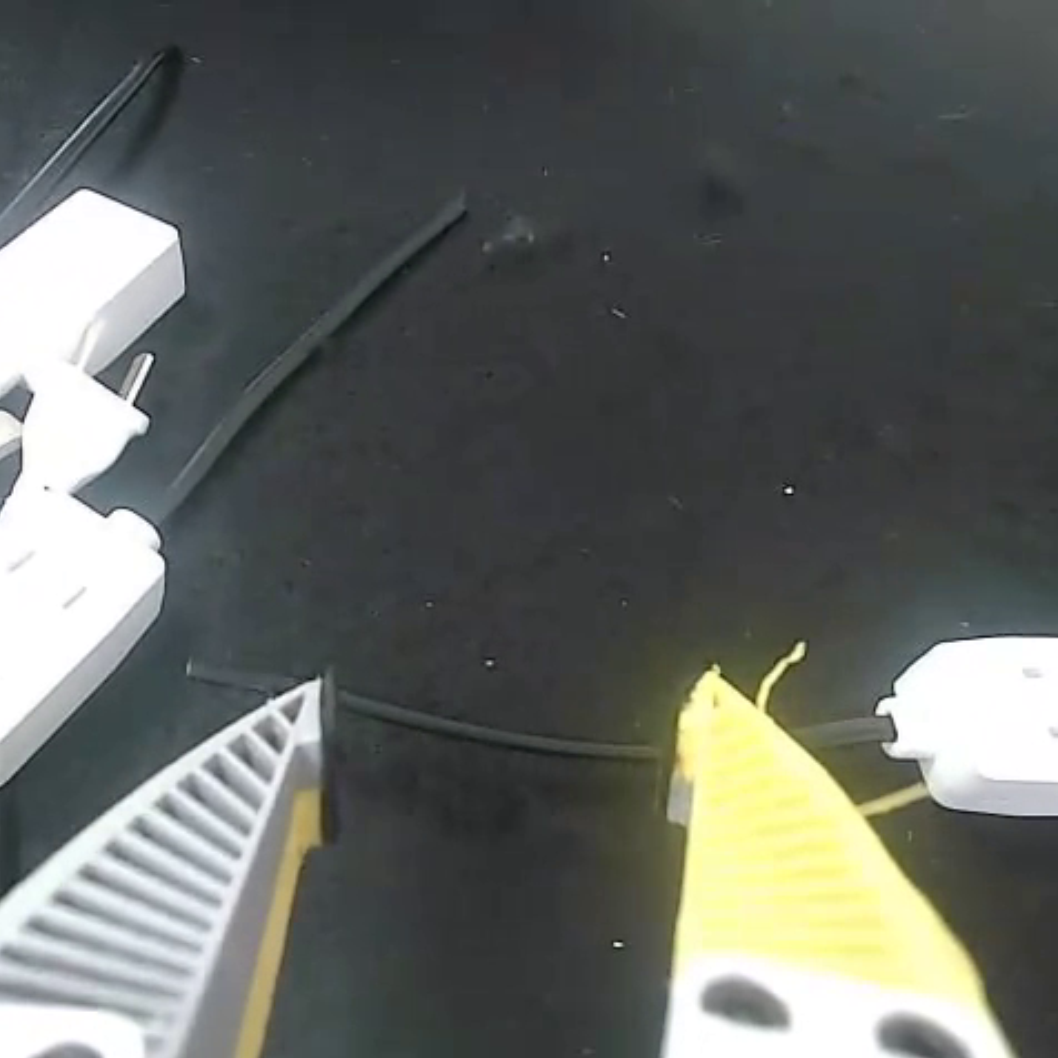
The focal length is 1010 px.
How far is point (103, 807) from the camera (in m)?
0.180
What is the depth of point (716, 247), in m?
0.275
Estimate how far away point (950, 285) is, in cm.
27.3
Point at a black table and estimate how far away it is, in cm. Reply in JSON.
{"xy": [743, 265], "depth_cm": 27.2}
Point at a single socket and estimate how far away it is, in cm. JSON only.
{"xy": [1043, 719], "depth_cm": 18.3}
